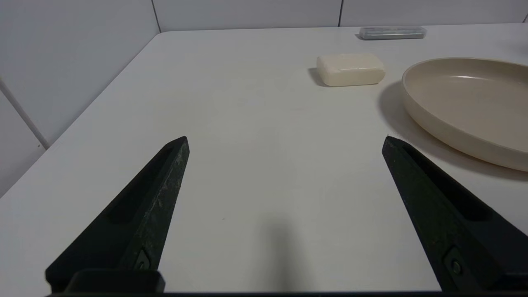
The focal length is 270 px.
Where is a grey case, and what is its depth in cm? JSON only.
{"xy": [392, 33], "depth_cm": 54.5}
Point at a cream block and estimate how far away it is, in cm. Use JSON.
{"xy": [350, 69], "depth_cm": 38.7}
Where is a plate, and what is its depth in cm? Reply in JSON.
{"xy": [432, 119], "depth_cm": 28.0}
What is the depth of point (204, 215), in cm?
24.4
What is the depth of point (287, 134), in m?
0.32
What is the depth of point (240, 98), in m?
0.38
